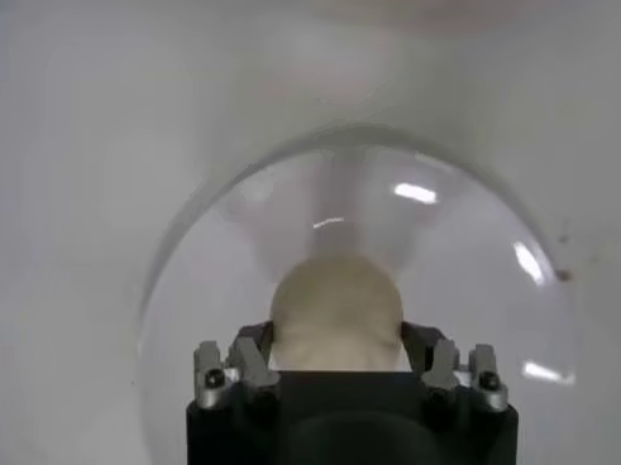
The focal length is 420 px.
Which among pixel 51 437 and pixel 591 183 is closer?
pixel 51 437

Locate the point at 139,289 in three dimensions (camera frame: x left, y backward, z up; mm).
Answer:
(124, -301, -42)

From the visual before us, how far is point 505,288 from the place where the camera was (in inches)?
12.32

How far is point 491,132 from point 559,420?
23.2cm

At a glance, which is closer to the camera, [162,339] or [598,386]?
[162,339]

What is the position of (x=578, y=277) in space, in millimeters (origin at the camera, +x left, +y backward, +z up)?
(-216, -327, -36)

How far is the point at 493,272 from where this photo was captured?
312 mm

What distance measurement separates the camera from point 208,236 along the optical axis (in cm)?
28.9

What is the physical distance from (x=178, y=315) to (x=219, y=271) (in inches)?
1.64

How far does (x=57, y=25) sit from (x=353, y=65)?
0.22m

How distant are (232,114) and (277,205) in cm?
7.9

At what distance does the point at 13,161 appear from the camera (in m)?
0.30

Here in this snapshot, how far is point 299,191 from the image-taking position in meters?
0.29

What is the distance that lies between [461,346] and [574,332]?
0.09 m

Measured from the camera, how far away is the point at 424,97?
1.050 feet

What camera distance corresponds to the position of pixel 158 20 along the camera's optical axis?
30.7cm

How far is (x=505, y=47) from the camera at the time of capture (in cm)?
32.6

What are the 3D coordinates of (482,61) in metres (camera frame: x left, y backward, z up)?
(-0.136, -0.324, 0.136)

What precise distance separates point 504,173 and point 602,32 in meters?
0.15

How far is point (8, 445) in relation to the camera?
0.958ft
